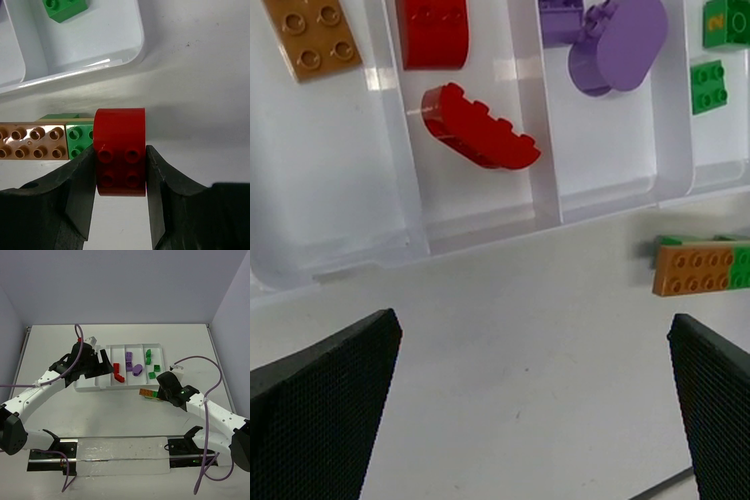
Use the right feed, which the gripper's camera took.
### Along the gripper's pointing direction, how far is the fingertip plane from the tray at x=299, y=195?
10.6 cm or so.

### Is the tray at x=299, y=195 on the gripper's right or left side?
Left, as far as I can tell.

